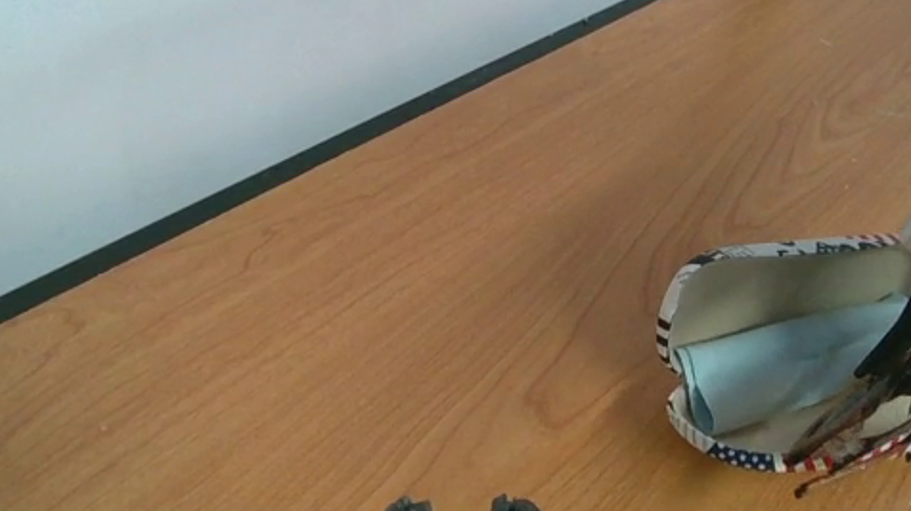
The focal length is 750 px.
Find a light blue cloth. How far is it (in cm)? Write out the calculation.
Location: (756, 374)
Edges: (790, 321), (811, 404)
Apparent size = sqrt((811 - 790)^2 + (404 - 321)^2) = 86 px
Physical size: about 3.8 cm
Distance = focal length * physical size / apparent size = 750 * 3.8 / 86 = 33.1 cm
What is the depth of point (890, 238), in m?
0.325
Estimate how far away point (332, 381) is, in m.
0.337
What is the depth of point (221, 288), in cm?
36.8
